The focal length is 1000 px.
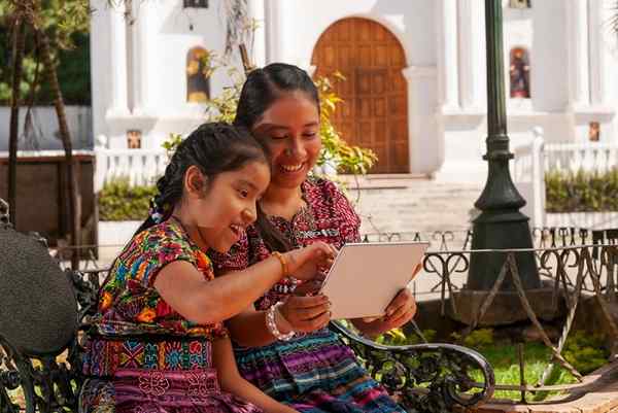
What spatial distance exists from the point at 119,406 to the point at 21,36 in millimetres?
7931

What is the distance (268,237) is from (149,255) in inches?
24.5

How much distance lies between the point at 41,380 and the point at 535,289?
514cm

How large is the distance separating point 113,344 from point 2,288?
543 mm

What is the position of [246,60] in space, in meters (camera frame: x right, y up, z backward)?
(-0.51, 1.20, -8.20)

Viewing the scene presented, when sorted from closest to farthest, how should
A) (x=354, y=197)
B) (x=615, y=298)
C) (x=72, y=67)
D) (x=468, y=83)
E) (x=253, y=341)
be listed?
(x=253, y=341) < (x=615, y=298) < (x=354, y=197) < (x=468, y=83) < (x=72, y=67)

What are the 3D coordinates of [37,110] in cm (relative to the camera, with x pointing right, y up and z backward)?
(-690, 244, -2553)

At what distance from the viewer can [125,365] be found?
9.63 ft

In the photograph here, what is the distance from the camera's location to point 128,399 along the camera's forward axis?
2.89 meters

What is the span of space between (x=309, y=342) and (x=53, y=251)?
47.1 ft

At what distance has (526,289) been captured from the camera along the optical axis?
774cm

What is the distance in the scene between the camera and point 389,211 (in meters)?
19.6

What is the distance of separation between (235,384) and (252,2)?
20785mm

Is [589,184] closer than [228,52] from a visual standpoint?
No

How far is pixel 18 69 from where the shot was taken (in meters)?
10.4

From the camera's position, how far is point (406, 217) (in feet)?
63.3

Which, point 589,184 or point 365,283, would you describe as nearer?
point 365,283

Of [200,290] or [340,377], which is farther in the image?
[340,377]

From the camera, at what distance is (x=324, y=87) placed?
8.42m

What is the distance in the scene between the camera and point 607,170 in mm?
20203

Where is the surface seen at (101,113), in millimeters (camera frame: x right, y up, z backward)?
(-4763, 2127, -23031)

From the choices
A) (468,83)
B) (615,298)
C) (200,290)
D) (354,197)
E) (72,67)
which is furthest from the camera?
(72,67)

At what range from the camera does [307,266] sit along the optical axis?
289 centimetres
